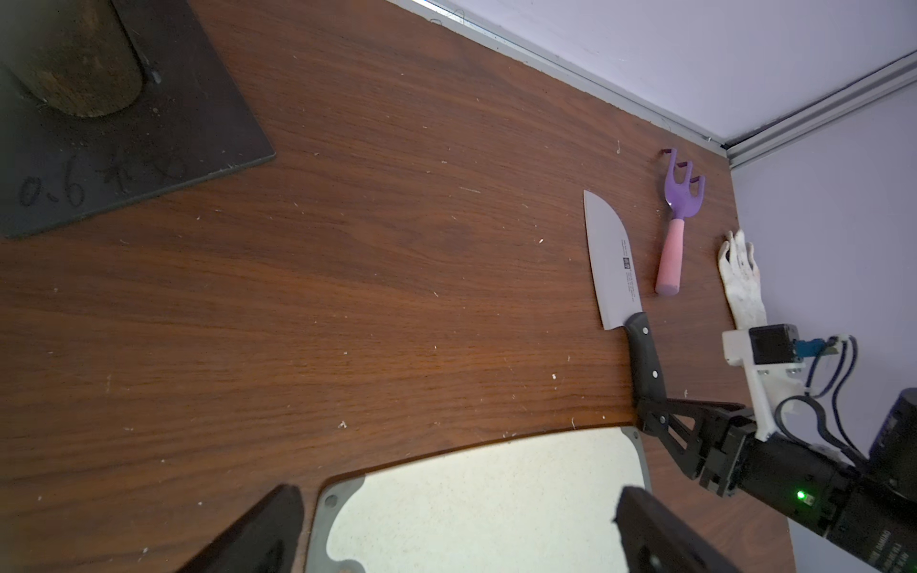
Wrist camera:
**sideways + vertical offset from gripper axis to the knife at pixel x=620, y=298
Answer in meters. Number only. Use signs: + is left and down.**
[-0.190, 0.076]

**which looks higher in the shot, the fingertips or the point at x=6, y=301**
the point at x=6, y=301

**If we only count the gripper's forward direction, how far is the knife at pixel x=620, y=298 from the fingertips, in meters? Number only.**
0.277

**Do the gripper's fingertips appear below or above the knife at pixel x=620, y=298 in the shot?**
below

